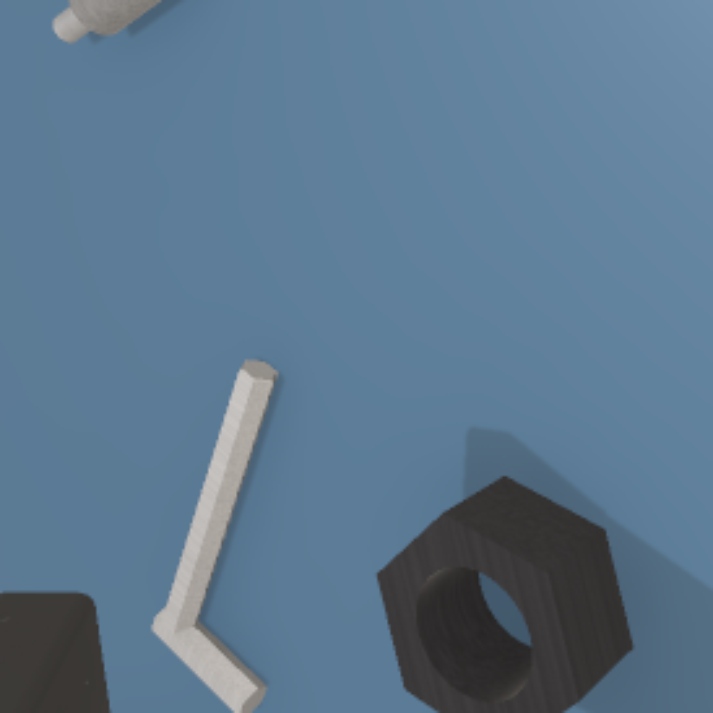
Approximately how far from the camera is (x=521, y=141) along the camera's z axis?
0.559ft

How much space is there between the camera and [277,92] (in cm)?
19.9

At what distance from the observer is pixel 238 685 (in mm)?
235

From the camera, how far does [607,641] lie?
0.572 feet

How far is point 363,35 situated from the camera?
0.185 meters

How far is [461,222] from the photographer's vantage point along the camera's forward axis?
0.594 ft

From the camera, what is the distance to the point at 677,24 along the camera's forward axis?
15.0cm

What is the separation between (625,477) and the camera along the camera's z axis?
173 mm

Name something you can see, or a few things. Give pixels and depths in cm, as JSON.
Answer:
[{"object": "hex key", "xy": [209, 547], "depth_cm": 23.2}, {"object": "nut", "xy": [469, 638], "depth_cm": 19.1}]
